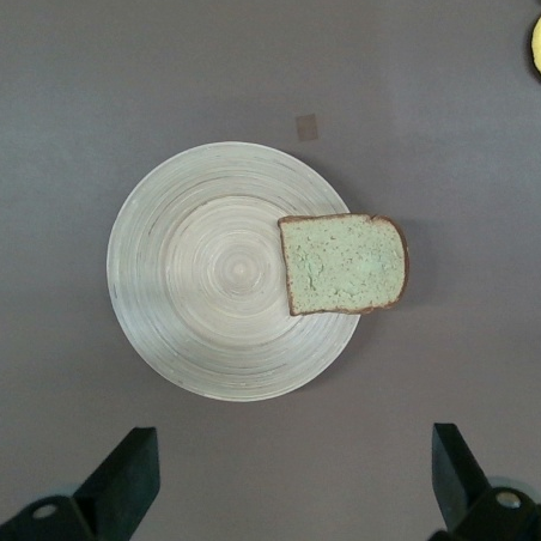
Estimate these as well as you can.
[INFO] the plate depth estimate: 56.6 centimetres.
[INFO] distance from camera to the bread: 51.7 centimetres.
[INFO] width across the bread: 14.0 centimetres.
